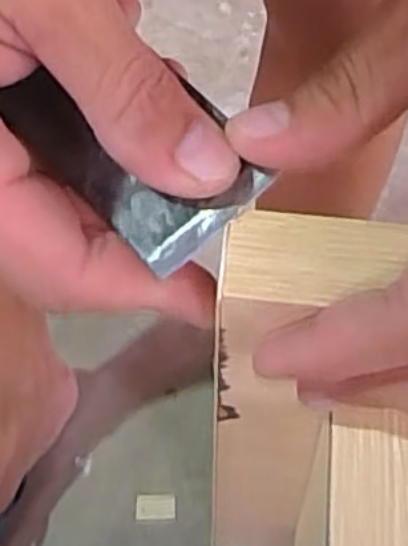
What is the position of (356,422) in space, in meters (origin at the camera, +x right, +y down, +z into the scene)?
(0.040, 0.039, 0.202)

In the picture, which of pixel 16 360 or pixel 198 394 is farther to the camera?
pixel 198 394

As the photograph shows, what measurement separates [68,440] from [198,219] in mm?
576

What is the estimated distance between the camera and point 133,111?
0.163 meters

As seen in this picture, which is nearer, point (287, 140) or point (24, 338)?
point (287, 140)

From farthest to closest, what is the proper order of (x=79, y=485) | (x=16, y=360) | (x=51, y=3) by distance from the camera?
(x=79, y=485) → (x=16, y=360) → (x=51, y=3)

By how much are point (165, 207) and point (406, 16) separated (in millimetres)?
68

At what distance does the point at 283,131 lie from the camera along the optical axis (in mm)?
171

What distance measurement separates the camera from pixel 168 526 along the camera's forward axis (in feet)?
2.212

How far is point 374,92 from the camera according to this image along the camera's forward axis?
0.541 ft

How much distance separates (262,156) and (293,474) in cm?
12.7

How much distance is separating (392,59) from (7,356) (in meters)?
0.498

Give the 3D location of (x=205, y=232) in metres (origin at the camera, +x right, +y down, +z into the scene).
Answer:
(0.000, -0.010, 0.177)

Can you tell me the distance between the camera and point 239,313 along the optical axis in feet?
0.590

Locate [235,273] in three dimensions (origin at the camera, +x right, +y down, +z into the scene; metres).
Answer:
(0.007, 0.000, 0.175)

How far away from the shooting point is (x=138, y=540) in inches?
26.32

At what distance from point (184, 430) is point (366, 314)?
0.592 meters

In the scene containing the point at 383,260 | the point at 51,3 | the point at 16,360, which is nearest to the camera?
the point at 51,3

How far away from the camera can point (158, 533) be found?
2.205 ft

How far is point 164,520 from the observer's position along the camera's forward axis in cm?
67.9

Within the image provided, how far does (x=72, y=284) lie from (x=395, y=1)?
0.303 feet

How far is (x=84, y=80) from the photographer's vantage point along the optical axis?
16.3cm

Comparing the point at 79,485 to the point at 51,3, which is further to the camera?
the point at 79,485
